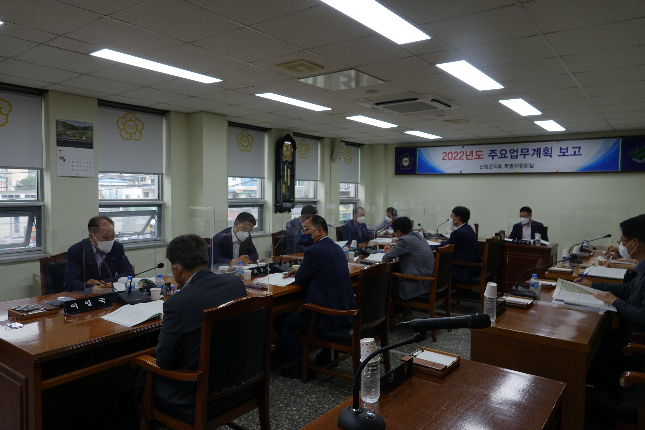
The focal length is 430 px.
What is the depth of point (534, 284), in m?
2.734
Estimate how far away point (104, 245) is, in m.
3.140
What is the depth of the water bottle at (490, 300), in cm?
227.4
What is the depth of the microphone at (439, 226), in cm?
585.0
